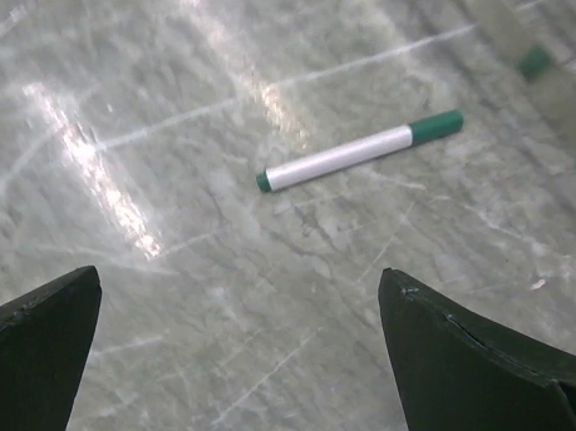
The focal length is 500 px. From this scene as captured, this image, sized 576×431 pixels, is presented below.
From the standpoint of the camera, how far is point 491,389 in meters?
0.082

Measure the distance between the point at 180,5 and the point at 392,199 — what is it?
18.1cm

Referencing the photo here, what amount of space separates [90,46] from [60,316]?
0.811 ft

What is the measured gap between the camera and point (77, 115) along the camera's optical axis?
0.309 meters

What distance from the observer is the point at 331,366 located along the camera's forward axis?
289 millimetres

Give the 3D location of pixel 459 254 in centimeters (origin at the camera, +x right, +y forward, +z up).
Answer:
(9.8, 29.0, -2.3)

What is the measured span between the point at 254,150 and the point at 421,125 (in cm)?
9.9

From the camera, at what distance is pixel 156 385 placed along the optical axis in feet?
0.962

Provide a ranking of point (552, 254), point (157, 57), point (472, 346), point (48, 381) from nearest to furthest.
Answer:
point (472, 346) < point (48, 381) < point (552, 254) < point (157, 57)

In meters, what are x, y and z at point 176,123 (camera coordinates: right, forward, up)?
(-0.070, 0.305, 0.058)

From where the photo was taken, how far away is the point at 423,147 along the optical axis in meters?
0.296

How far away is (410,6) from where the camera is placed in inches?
11.92

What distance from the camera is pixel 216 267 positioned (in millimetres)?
297

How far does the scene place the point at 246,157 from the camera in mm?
301

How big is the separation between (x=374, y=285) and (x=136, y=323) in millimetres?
146

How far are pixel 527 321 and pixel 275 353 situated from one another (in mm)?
144

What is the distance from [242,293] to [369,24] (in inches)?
7.10

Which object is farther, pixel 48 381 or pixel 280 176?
pixel 280 176

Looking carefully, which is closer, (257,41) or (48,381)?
(48,381)

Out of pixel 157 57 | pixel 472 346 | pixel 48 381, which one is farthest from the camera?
pixel 157 57

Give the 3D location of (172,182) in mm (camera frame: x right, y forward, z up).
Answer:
(-72, 302, 21)

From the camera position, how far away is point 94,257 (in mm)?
301
